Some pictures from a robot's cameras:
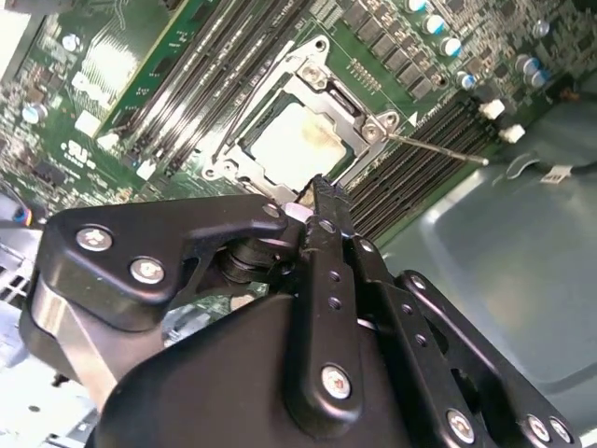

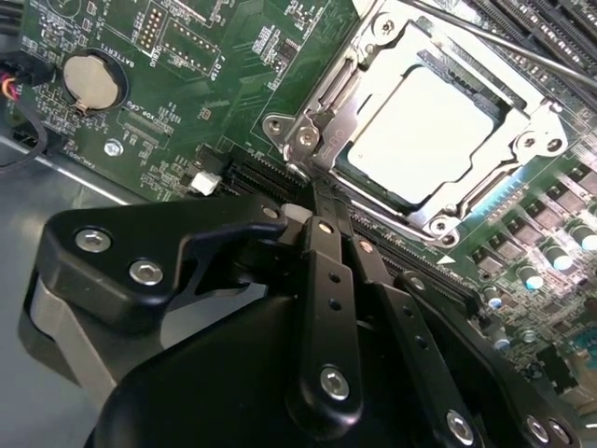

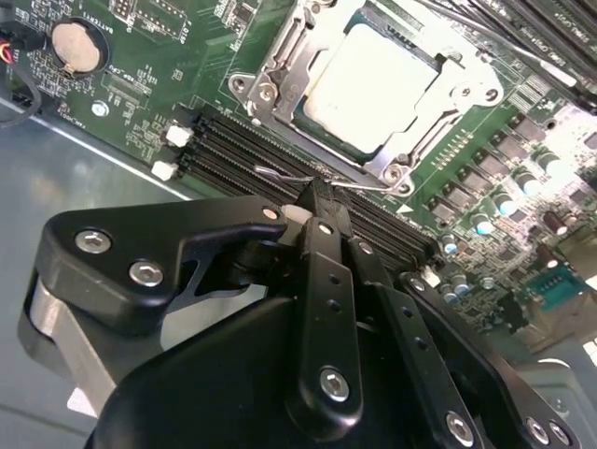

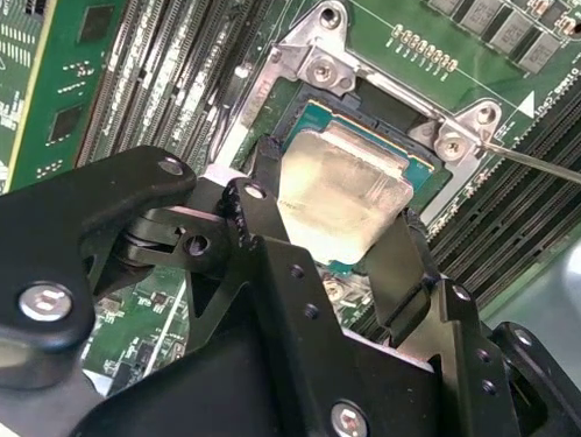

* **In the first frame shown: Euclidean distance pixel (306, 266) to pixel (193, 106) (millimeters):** 140
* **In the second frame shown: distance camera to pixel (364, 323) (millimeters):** 94
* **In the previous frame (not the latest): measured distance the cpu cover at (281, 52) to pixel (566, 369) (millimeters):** 207
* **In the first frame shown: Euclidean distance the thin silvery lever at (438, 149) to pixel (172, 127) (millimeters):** 151
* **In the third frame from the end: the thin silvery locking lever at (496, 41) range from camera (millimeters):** 123
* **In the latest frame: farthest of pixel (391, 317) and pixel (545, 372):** pixel (391, 317)
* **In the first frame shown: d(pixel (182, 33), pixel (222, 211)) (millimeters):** 109
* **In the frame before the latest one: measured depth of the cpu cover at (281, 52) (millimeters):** 149
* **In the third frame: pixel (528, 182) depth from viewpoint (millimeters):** 169
